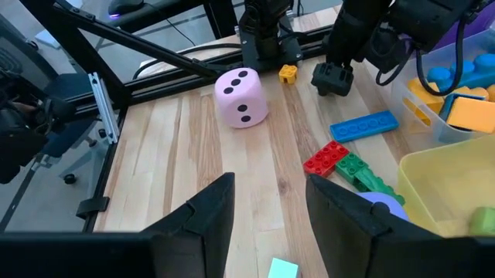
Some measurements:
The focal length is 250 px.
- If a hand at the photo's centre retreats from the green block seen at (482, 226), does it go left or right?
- left
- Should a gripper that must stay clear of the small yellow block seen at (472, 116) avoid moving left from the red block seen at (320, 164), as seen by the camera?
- no
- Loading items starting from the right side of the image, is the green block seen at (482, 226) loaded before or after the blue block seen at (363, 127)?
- before
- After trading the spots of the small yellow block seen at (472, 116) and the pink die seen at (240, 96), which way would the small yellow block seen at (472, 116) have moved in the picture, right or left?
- left
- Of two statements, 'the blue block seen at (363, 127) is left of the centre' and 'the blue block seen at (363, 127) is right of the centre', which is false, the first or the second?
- the first
